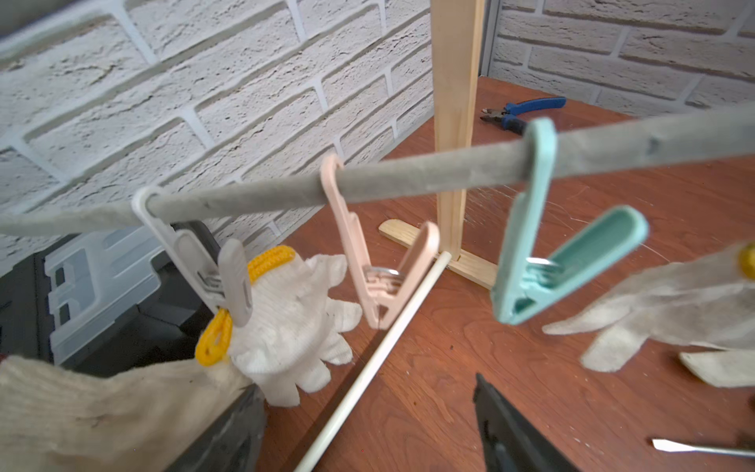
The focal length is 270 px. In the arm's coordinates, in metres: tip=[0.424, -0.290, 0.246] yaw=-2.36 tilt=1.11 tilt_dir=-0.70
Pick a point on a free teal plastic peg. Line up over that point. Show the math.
Free teal plastic peg: pixel (533, 282)
Where the gripper would land: (412, 432)
Gap right in the picture ≈ 0.061 m
Gap up in the picture ≈ 0.031 m
Picture right, in the arm's axes = (cos(yaw), sin(yaw)) = (cos(-2.36), sin(-2.36)) = (-0.710, -0.704)
Picture up, in the arm's axes = (-sin(yaw), cos(yaw)) = (0.704, -0.710)
Move = gap right × picture right + gap up × picture up = 0.061 × (-0.710, -0.704) + 0.031 × (0.704, -0.710) = (-0.021, -0.065) m
Goal = tip + move = (0.424, -0.290) + (-0.021, -0.065) = (0.403, -0.355) m
Length of the move = √((-0.021)² + (-0.065)²) = 0.068 m
Already lined up (within 0.02 m)? 0.068 ≥ 0.02, so no
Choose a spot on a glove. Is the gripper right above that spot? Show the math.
Glove: pixel (279, 349)
Where the gripper would land: (412, 432)
Gap right in the picture ≈ -0.079 m
Gap up in the picture ≈ 0.039 m
Picture right, in the arm's axes = (cos(yaw), sin(yaw)) = (cos(-2.36), sin(-2.36)) = (-0.710, -0.704)
Picture up, in the arm's axes = (-sin(yaw), cos(yaw)) = (0.704, -0.710)
Move = gap right × picture right + gap up × picture up = -0.079 × (-0.710, -0.704) + 0.039 × (0.704, -0.710) = (0.084, 0.028) m
Goal = tip + move = (0.424, -0.290) + (0.084, 0.028) = (0.508, -0.262) m
Length of the move = √(0.084² + 0.028²) = 0.089 m
Lined up (within 0.02 m)? 0.089 ≥ 0.02, so no
